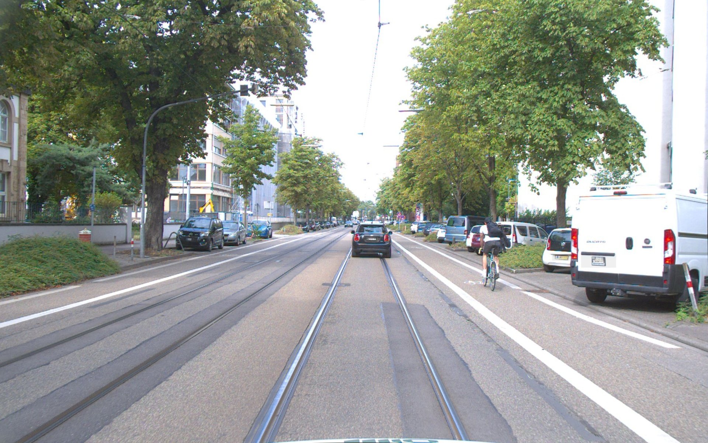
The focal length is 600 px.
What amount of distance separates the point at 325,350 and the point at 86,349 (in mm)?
2842

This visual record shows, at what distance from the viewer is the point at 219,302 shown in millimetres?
10922

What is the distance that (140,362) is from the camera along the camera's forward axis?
6377mm

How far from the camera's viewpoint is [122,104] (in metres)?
23.7

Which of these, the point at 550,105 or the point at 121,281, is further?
the point at 550,105

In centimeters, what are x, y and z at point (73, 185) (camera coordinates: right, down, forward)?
(-2274, -245, 4724)

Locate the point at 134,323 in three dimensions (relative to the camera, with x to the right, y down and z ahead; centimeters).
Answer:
(-328, 146, 864)

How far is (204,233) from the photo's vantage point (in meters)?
29.2

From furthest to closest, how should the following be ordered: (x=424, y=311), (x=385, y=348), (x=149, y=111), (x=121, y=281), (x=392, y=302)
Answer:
(x=149, y=111) > (x=121, y=281) > (x=392, y=302) > (x=424, y=311) > (x=385, y=348)

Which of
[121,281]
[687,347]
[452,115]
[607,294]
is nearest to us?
[687,347]

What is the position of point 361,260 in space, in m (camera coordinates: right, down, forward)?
(0.08, 1.57, 23.17)

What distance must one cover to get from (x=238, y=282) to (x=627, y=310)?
8766mm

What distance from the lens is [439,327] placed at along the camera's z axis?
29.2 ft

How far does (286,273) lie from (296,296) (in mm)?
5382

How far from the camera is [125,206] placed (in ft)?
103

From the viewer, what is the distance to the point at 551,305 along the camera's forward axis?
12.0m

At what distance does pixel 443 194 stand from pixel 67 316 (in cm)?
5651

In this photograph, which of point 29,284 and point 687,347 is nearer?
point 687,347

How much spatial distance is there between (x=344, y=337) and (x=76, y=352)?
320 cm

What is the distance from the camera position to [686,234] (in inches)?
432

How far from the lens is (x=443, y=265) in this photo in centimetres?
2163

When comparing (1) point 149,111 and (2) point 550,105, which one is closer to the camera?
(2) point 550,105

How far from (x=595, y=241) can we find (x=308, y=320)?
5799 mm
